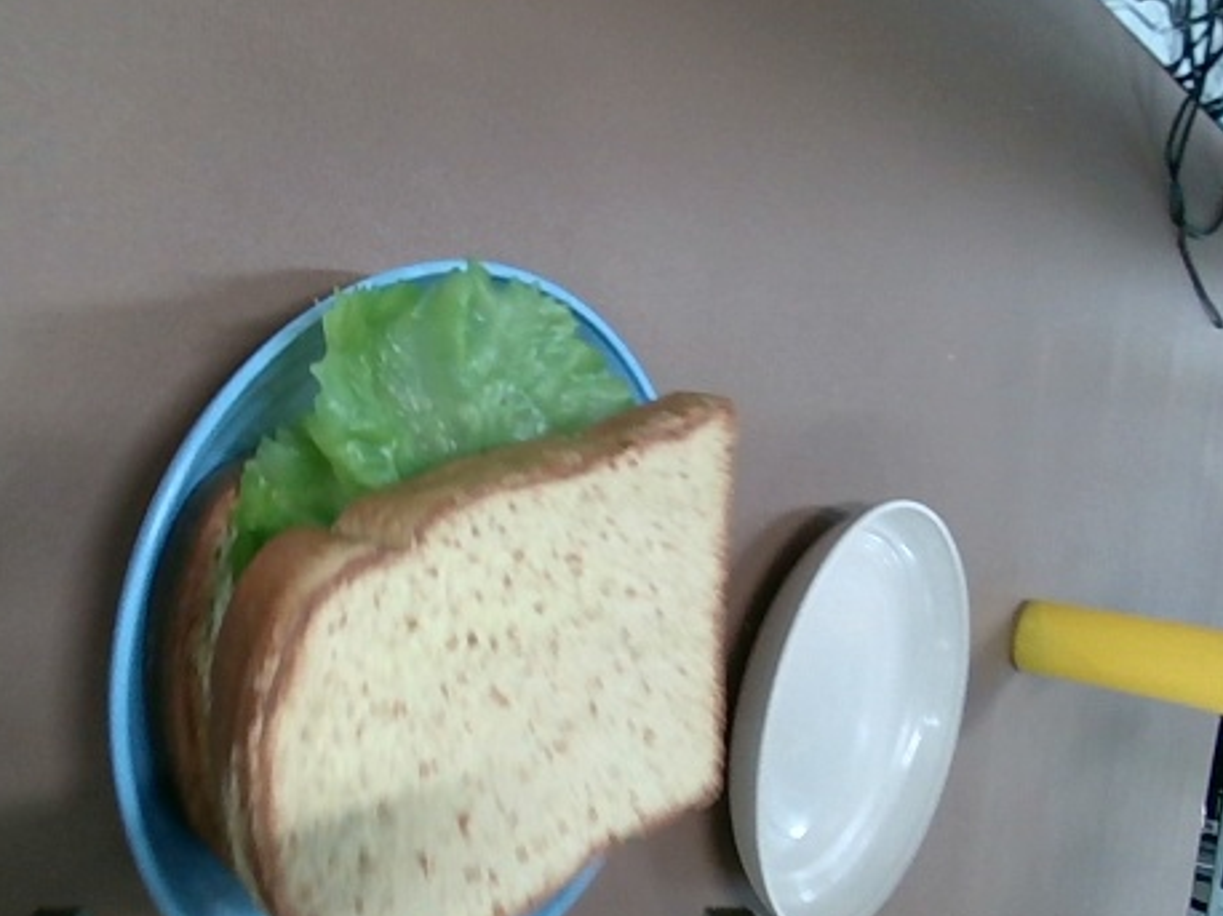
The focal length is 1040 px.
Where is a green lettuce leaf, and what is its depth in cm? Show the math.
Position in the image: (460, 364)
Edge pixels: (353, 293), (426, 468)
Size in pixels = √((426 - 353)² + (468 - 293)²) = 190 px
Physical size ≈ 4.3 cm
Depth = focal length · physical size / size in pixels = 1040 · 4.3 / 190 = 23.5 cm
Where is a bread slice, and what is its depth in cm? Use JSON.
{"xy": [471, 674], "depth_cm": 23.5}
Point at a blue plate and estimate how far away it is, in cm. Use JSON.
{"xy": [204, 901], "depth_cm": 24.8}
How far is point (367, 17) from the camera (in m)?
0.264
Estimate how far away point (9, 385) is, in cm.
21.5
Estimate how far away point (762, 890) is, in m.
0.431
